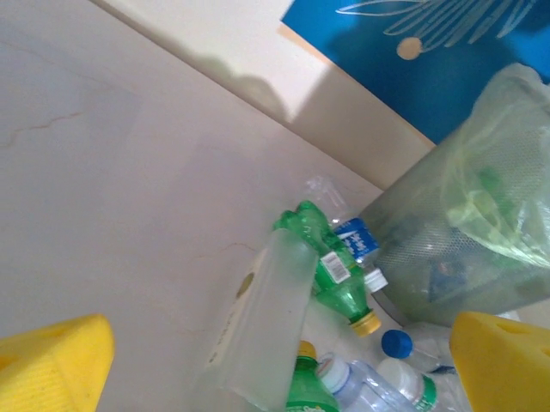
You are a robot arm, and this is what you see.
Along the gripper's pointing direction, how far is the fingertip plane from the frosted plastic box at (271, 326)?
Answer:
Something like 5.0 inches.
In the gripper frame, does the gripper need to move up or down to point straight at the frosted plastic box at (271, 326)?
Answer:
It's down in the gripper's frame.
